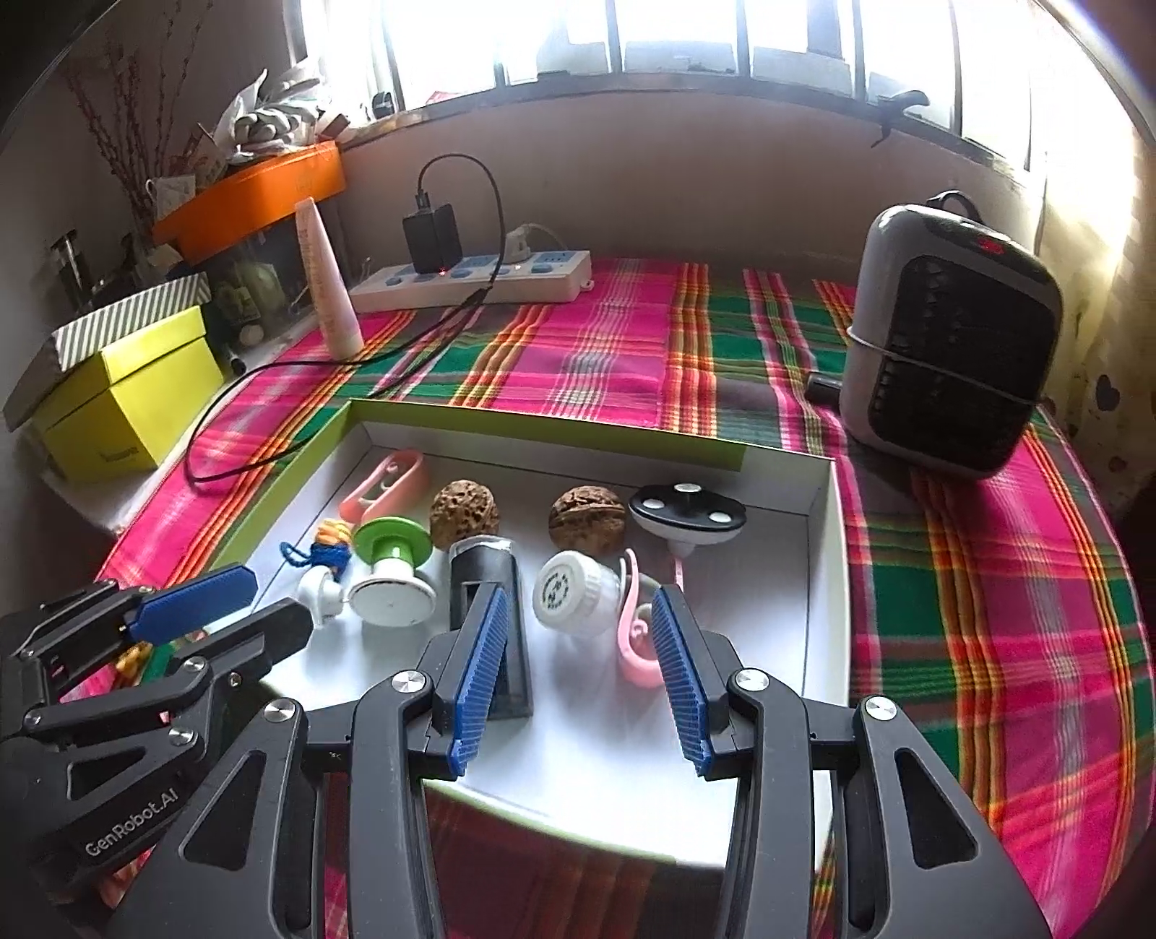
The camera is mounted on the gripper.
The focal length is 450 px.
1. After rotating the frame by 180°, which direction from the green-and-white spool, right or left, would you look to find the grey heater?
Left.
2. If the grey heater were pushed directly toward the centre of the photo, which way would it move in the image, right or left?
Left.
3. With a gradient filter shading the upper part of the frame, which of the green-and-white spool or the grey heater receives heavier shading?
The grey heater.
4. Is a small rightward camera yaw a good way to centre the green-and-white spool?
No.
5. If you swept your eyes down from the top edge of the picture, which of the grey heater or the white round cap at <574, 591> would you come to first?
The grey heater.
